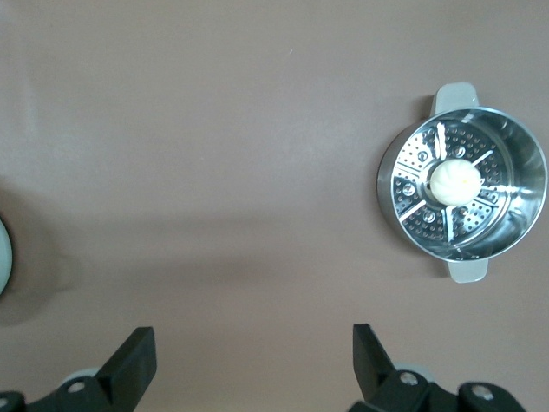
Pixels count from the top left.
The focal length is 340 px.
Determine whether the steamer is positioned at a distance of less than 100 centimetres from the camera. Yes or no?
yes
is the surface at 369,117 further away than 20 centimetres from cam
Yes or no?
yes
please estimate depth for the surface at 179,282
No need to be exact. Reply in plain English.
It's roughly 61 centimetres from the lens.
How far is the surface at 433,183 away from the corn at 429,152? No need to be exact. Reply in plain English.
I'd need a view that shows the corn, and this one doesn't.
